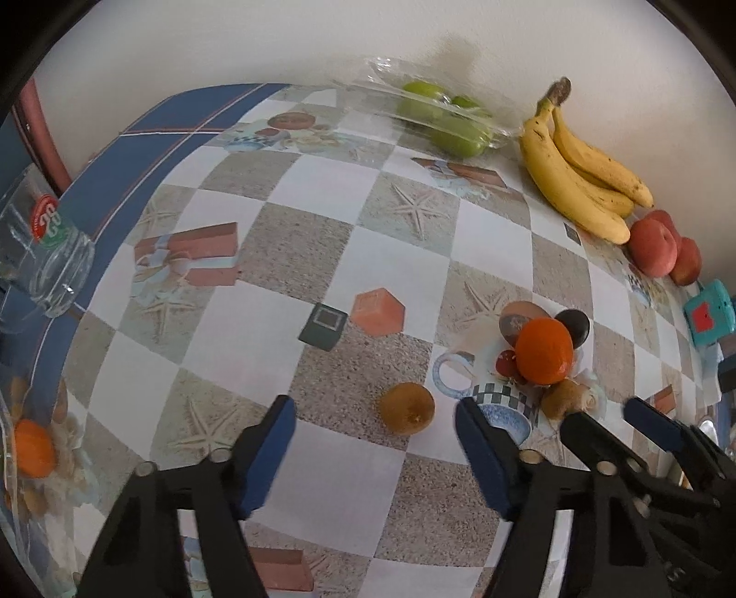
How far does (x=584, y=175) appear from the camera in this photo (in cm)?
22.8

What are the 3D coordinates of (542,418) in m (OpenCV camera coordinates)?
(0.106, 0.059, 0.148)

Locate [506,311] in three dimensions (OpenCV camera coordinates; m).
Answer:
(0.088, -0.008, 0.172)

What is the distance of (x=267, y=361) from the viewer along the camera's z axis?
142 millimetres

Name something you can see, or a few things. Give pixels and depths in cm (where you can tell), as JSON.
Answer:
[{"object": "brown kiwi", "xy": [406, 409], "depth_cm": 12.2}, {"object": "dark plum", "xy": [572, 323], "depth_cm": 15.1}, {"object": "glass mug", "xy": [49, 257]}]

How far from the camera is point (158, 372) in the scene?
12.9 centimetres

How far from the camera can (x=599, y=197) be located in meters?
0.216

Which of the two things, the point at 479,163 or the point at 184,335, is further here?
the point at 479,163

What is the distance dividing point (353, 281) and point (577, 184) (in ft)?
0.825

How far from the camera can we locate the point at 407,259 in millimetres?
176

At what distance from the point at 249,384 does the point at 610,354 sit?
0.864 ft

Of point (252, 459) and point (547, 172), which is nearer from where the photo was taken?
point (252, 459)

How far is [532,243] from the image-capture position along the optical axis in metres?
0.198

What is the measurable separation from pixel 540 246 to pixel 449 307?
112 millimetres

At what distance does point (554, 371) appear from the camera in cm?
13.3

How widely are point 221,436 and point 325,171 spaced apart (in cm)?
19.6

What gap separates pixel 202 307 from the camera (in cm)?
14.8
